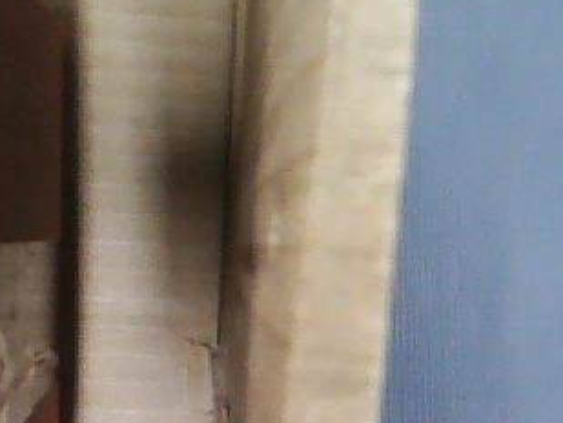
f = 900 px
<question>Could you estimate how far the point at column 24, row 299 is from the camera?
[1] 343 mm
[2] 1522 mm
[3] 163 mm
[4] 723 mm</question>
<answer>[3]</answer>
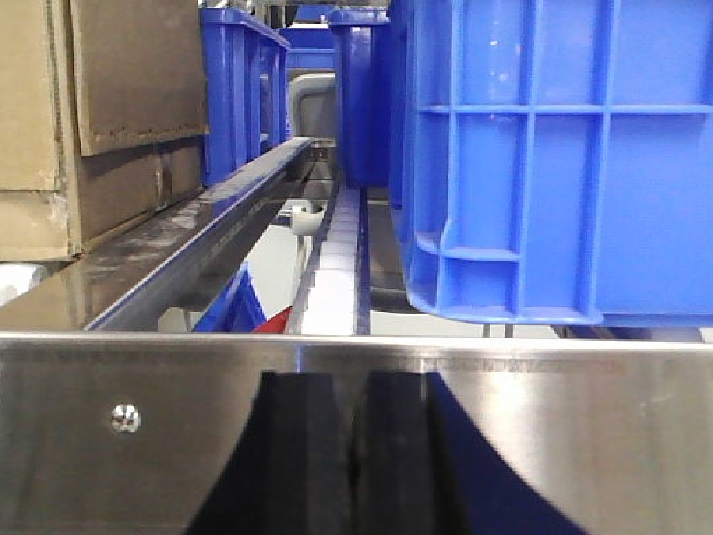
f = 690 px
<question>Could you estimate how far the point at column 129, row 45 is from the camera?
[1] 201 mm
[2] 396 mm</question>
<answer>[2]</answer>
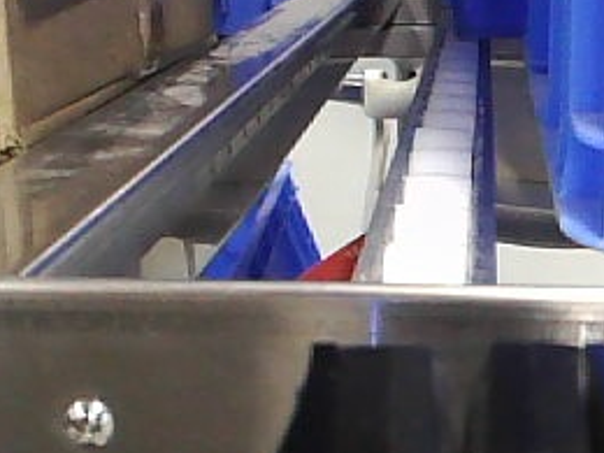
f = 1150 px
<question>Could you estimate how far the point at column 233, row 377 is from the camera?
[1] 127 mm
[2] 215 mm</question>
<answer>[2]</answer>
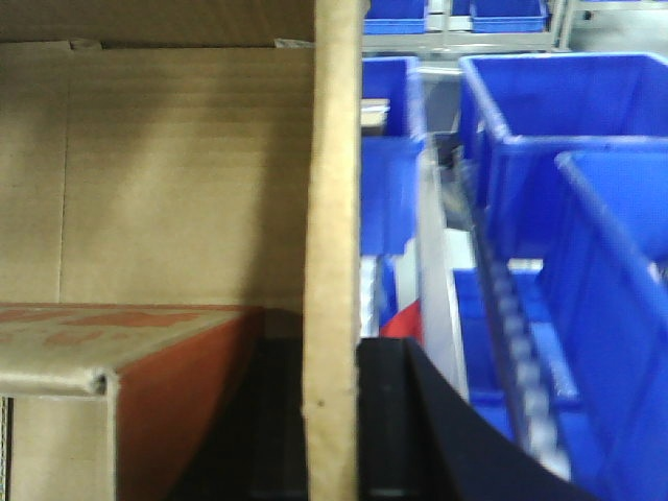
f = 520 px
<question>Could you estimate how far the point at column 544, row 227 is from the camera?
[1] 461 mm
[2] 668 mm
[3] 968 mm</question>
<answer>[2]</answer>
